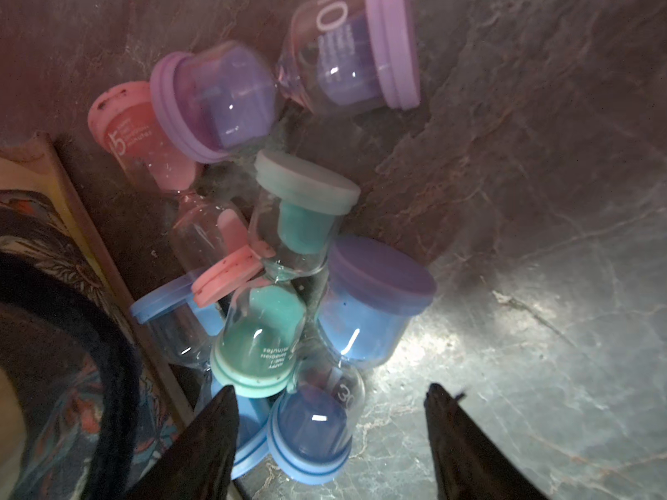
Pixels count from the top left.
shallower of the blue hourglass at (313, 428) and the lilac-capped hourglass at (369, 311): the lilac-capped hourglass
the spot at (481, 474)–the grey tabletop at (582, 303) distance: 0.083 m
the grey tabletop at (582, 303) depth estimate: 0.111 m
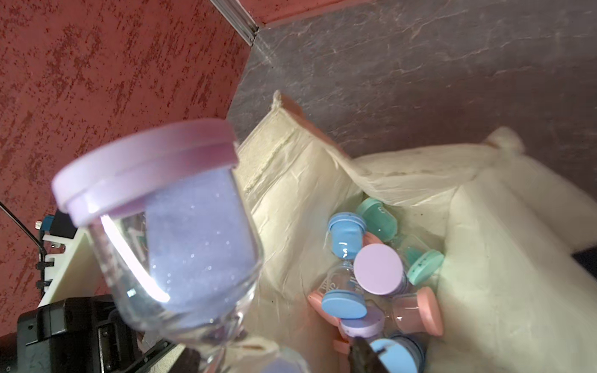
shallower of the spot at (421, 47) and the spot at (514, 53): the spot at (514, 53)
the spot at (46, 309)–the spot at (342, 188) distance: 0.276 m
the spot at (420, 298) depth estimate: 0.295 m
